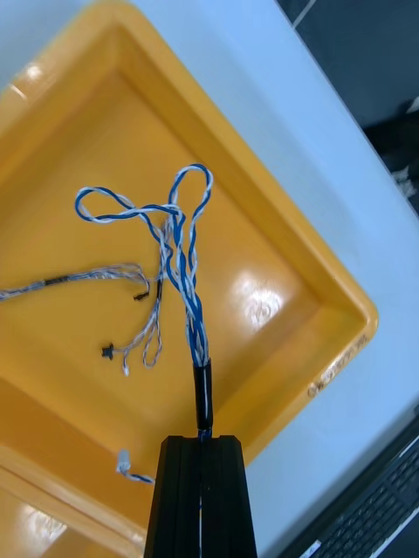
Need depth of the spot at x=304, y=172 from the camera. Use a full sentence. The camera is separated from the spot at x=304, y=172 by 0.342 m.
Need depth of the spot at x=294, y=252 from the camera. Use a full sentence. The camera is separated from the spot at x=294, y=252 by 0.318 m.
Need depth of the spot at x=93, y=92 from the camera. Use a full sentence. The camera is separated from the spot at x=93, y=92 by 0.280 m.
